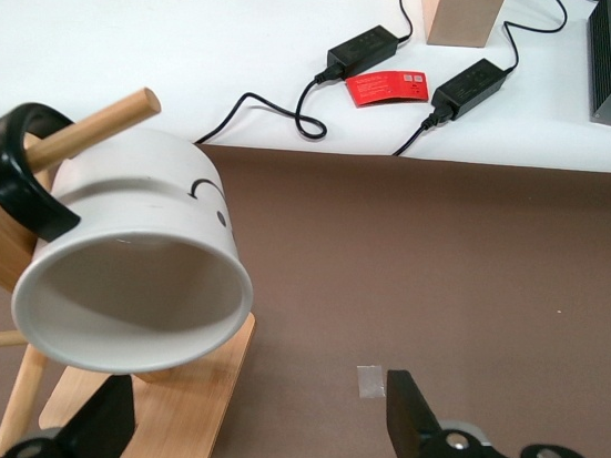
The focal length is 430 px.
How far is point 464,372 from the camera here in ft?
1.401

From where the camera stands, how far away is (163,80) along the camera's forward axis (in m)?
0.636

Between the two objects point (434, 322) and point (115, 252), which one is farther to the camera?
point (434, 322)

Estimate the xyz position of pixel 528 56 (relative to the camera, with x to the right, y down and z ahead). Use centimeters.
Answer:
(35.2, -27.4, 68.2)

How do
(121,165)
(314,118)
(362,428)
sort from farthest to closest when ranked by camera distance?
1. (314,118)
2. (362,428)
3. (121,165)

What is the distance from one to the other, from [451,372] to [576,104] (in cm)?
45.4

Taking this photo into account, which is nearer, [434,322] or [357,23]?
[434,322]

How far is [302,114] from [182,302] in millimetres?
431

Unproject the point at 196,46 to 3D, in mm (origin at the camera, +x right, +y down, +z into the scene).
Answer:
(-176, -296, 678)

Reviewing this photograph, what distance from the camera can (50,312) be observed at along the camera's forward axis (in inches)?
7.20

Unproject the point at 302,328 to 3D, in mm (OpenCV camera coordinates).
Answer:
(-4, 102, 444)

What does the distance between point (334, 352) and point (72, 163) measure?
12.49 inches

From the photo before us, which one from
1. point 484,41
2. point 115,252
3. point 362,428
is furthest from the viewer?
point 484,41

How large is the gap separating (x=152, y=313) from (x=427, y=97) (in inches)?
20.70

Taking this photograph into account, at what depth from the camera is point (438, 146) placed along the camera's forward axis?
58.3 centimetres

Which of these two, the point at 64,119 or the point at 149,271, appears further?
the point at 149,271

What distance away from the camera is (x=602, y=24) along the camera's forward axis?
66.0 centimetres

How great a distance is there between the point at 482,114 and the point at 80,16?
680 mm

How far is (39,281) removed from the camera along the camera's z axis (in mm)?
167

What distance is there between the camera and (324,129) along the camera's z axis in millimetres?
589

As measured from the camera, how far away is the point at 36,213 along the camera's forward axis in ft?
0.492

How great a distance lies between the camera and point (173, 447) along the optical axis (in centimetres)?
37.6

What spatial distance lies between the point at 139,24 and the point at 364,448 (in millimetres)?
710
